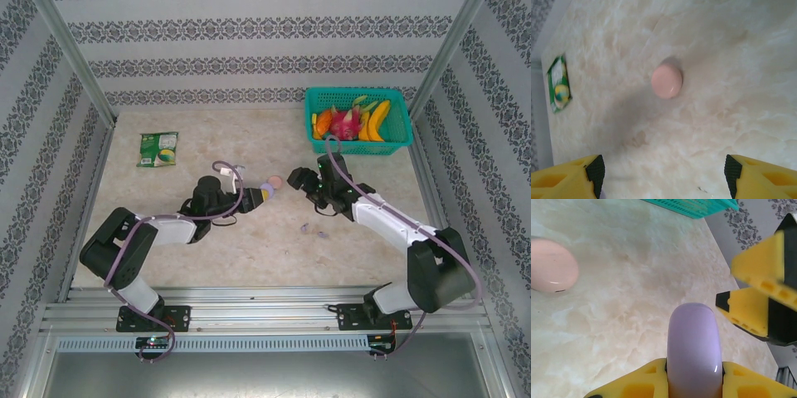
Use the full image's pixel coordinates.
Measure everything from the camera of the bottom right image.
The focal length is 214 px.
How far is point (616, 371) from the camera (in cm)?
20.9
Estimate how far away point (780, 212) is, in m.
0.61
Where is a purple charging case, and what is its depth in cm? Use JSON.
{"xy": [694, 342], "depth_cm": 7.3}
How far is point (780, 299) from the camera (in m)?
0.14
